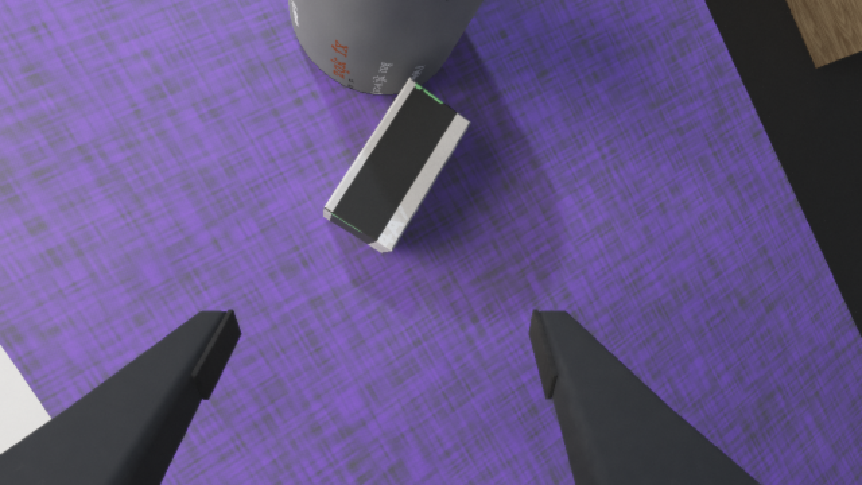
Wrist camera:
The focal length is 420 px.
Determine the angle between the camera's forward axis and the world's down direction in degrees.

15 degrees

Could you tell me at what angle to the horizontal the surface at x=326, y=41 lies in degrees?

90 degrees

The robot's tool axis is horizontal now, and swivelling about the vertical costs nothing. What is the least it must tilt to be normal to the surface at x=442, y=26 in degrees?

0 degrees

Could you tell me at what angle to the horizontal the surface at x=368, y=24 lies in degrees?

90 degrees

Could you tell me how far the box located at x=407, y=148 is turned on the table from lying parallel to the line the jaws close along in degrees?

58 degrees

